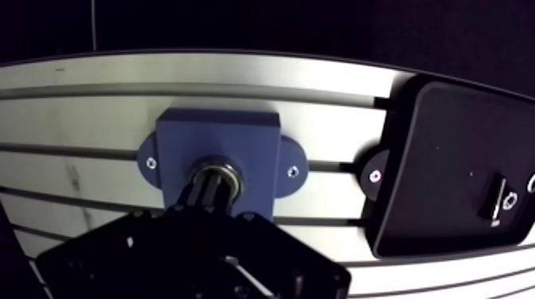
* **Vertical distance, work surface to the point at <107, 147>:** 0.000 metres
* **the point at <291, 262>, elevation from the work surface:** 0.115 metres
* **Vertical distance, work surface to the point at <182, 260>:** 0.119 metres
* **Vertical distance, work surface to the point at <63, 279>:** 0.127 metres
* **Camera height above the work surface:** 0.190 metres
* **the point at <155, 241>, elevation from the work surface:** 0.109 metres
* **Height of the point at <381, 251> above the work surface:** 0.016 metres
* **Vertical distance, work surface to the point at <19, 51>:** 0.000 metres
